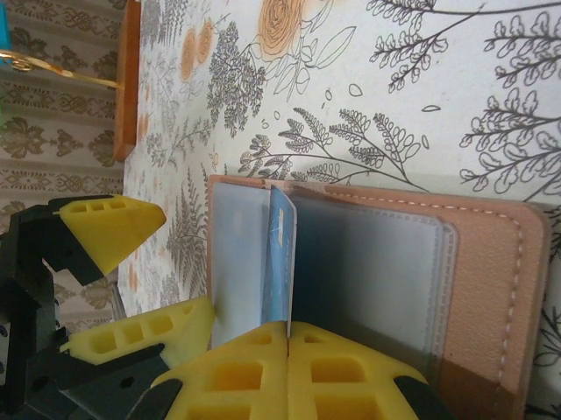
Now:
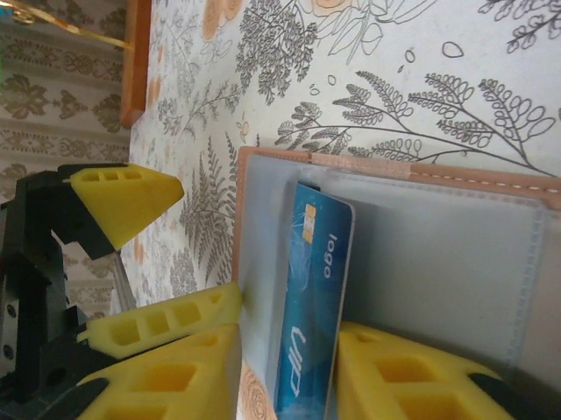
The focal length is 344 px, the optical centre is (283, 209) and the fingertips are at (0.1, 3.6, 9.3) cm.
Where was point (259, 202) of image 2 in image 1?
[224, 224]
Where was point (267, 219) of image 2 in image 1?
[231, 238]
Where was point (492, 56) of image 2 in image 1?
[379, 95]
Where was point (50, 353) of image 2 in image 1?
[36, 363]
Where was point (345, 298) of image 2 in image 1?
[295, 304]
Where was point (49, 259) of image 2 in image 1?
[39, 285]
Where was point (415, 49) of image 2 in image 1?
[331, 89]
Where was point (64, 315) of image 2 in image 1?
[53, 335]
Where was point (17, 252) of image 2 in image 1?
[10, 278]
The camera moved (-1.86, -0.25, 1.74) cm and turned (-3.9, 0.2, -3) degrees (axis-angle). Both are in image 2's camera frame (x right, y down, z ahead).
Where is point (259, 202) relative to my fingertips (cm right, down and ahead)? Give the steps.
Same point in image 1: (224, 224)
Lens distortion: small
Without the rotation = (224, 224) rotated by (3.9, -0.2, 3) degrees = (223, 197)
Shift in x = 223 - 259 = -36 px
Pixels from centre = 223 - 283 = -60 px
Depth = (focal length * move right - pixels from centre * move ahead) / shift = (344 * (-1.86) - (-60) * 1.74) / (-36) = (-639.84 - (-104.4)) / (-36) = -535.44 / (-36) = 14.9 cm
Right of the camera = (x - centre x) * depth / focal length = (259 - 283) * 14.9 / 344 = -1.0 cm
Down from the camera = (y - centre y) * depth / focal length = (202 - 209) * 14.9 / 344 = -0.3 cm
Offset = (right, down, depth) - fingertips = (-1.0, -0.3, 14.9) - (0.1, 3.6, 9.3) = (-1.1, -3.9, 5.6) cm
Between the fingers? no
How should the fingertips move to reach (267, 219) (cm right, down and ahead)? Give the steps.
Same point in image 1: (231, 238)
Lens distortion: small
Without the rotation = (231, 238) rotated by (3.9, -0.2, 3) degrees = (229, 212)
Shift in x = 229 - 267 = -38 px
Pixels from centre = 229 - 283 = -54 px
Depth = (focal length * move right - pixels from centre * move ahead) / shift = (344 * (-1.86) - (-54) * 1.74) / (-38) = (-639.84 - (-93.96)) / (-38) = -545.88 / (-38) = 14.4 cm
Right of the camera = (x - centre x) * depth / focal length = (267 - 283) * 14.4 / 344 = -0.7 cm
Down from the camera = (y - centre y) * depth / focal length = (219 - 209) * 14.4 / 344 = 0.4 cm
Offset = (right, down, depth) - fingertips = (-0.7, 0.4, 14.4) - (0.1, 3.6, 9.3) = (-0.8, -3.2, 5.1) cm
Between the fingers? no
